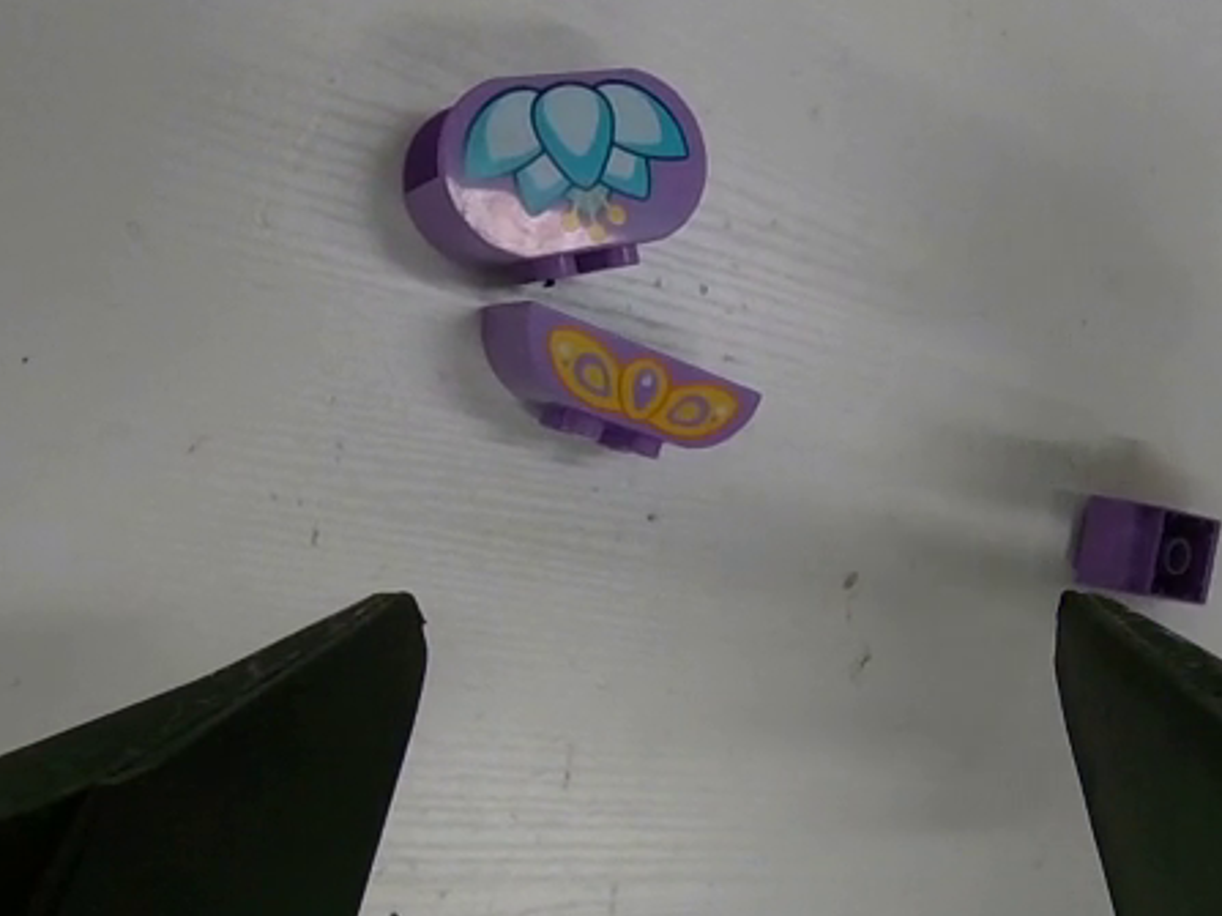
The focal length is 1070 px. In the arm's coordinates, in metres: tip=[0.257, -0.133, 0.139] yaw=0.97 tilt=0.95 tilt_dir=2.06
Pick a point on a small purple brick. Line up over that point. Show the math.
Small purple brick: at (597, 386)
Where the gripper would land: (462, 531)
Offset right in the picture ~ 0.023 m
Offset up in the picture ~ 0.034 m
Picture right, in the arm's axes = (cos(yaw), sin(yaw)) = (cos(0.97), sin(0.97)) = (0.565, 0.825)
Picture up, in the arm's axes = (-sin(yaw), cos(yaw)) = (-0.825, 0.565)
Move = offset right * picture right + offset up * picture up = 0.023 * (0.565, 0.825) + 0.034 * (-0.825, 0.565) = (-0.015, 0.038) m
New position = tip + move = (0.257, -0.133) + (-0.015, 0.038) = (0.242, -0.095) m
Distance to move = sqrt((-0.015)**2 + 0.038**2) = 0.041 m
Lined up to begin with (within 0.02 m)? 0.041 >= 0.02, so no
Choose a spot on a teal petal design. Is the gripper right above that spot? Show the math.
Teal petal design: at (575, 121)
Where the gripper would land: (462, 531)
Offset right in the picture ~ 0.018 m
Offset up in the picture ~ 0.091 m
Picture right, in the arm's axes = (cos(yaw), sin(yaw)) = (cos(0.97), sin(0.97)) = (0.565, 0.825)
Picture up, in the arm's axes = (-sin(yaw), cos(yaw)) = (-0.825, 0.565)
Move = offset right * picture right + offset up * picture up = 0.018 * (0.565, 0.825) + 0.091 * (-0.825, 0.565) = (-0.065, 0.066) m
New position = tip + move = (0.257, -0.133) + (-0.065, 0.066) = (0.192, -0.067) m
Distance to move = sqrt((-0.065)**2 + 0.066**2) = 0.093 m
Lined up (within 0.02 m)? 0.093 >= 0.02, so no
